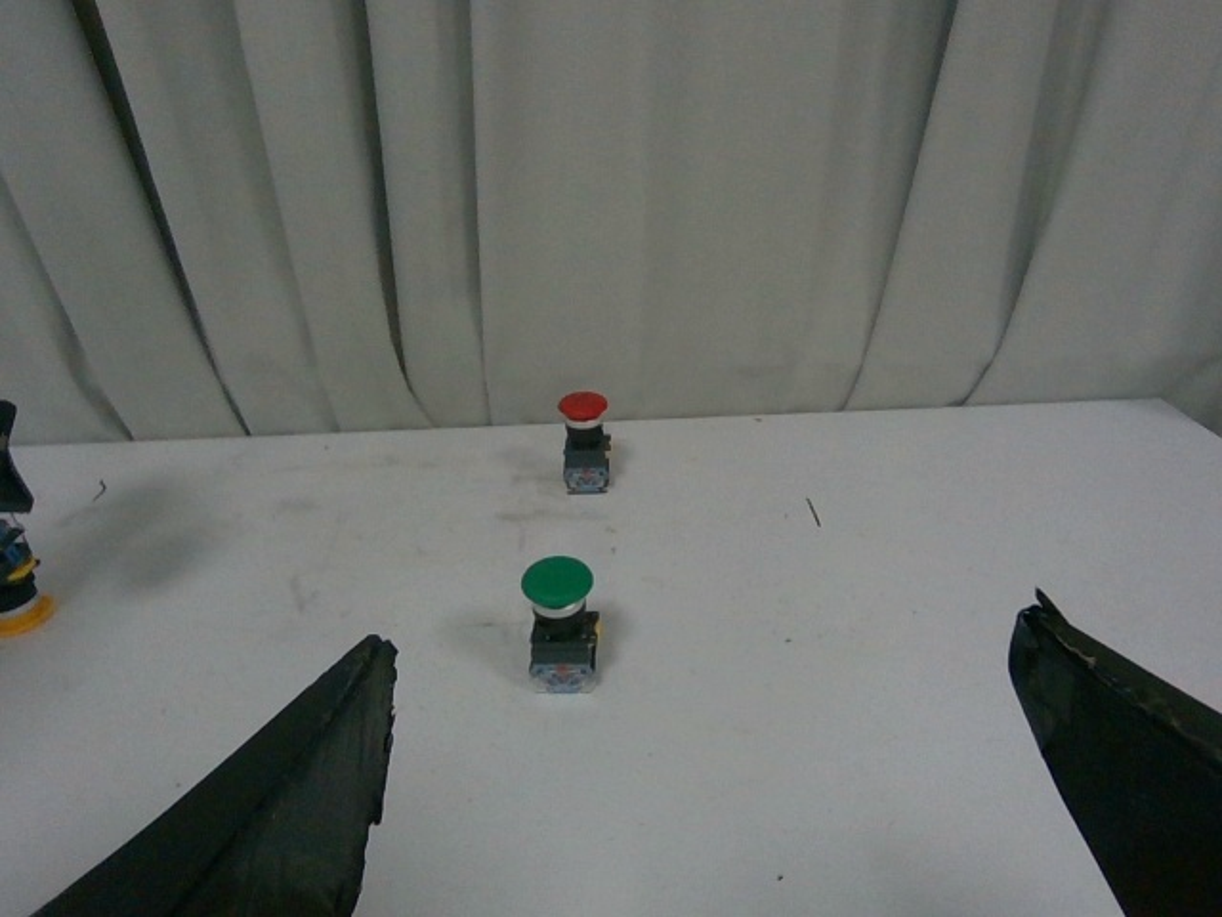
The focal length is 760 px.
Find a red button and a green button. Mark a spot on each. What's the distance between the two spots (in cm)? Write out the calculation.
Red button: pixel (579, 405), depth ≈ 58.3 cm
Green button: pixel (554, 581), depth ≈ 40.2 cm
Difference in the image plane ≈ 10.7 cm
Depth difference = 58.3 − 40.2 = 18.1 cm
Distance = √(difference in the image plane² + depth difference²) = √(10.7² + 18.1²) = 21.0 cm
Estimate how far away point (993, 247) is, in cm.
61.8
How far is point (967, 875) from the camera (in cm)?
33.8
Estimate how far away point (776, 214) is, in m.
0.593
